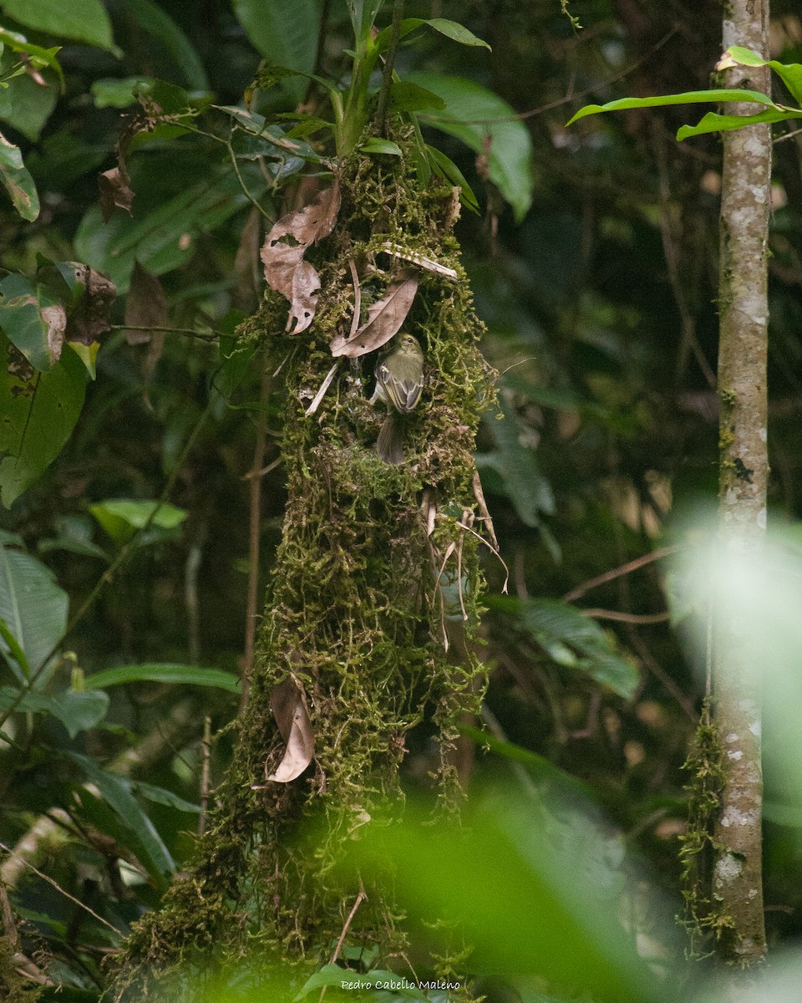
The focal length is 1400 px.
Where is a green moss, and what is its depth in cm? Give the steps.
Location: (702, 842)
Edges: (700, 958), (706, 701)
Size in pixels = sqrt((706 - 700)**2 + (958 - 701)**2) = 257 px
True size ~ 21.6 cm
Distance from the camera = focal length * true size / size in pixels = 1400 * 21.6 / 257 = 117.7 cm
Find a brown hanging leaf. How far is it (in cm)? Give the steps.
Location: (292, 252)
Edges: (286, 329), (335, 180)
Size in pixels = sqrt((335 - 286)**2 + (329 - 180)**2) = 157 px
True size ~ 12.2 cm
Distance from the camera = focal length * true size / size in pixels = 1400 * 12.2 / 157 = 108.8 cm
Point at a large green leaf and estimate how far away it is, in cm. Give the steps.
Location: (673, 99)
Edges: (565, 124), (768, 97)
Size in pixels = sqrt((768 - 565)**2 + (124 - 97)**2) = 205 px
True size ~ 14.6 cm
Distance from the camera = focal length * true size / size in pixels = 1400 * 14.6 / 205 = 99.7 cm
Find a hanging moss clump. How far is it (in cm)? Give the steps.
Location: (346, 605)
Edges: (280, 959), (406, 141)
Size in pixels = sqrt((406 - 280)**2 + (959 - 141)**2) = 828 px
True size ~ 63.6 cm
Distance from the camera = focal length * true size / size in pixels = 1400 * 63.6 / 828 = 107.5 cm
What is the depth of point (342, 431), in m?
1.08
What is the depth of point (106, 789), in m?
1.37
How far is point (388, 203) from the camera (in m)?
1.11
